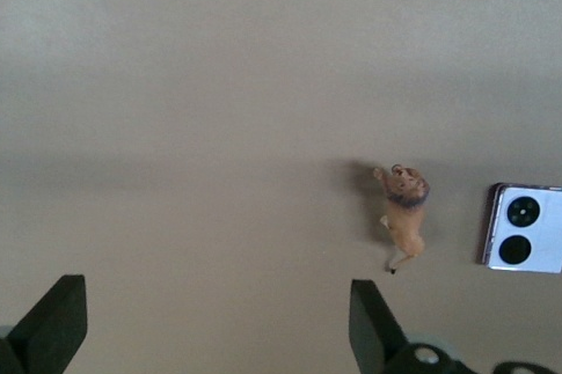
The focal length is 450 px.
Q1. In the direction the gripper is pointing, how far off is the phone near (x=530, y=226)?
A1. 264 mm

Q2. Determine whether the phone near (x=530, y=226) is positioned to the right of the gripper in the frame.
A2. yep

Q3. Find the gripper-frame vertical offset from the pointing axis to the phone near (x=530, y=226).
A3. 49 mm down

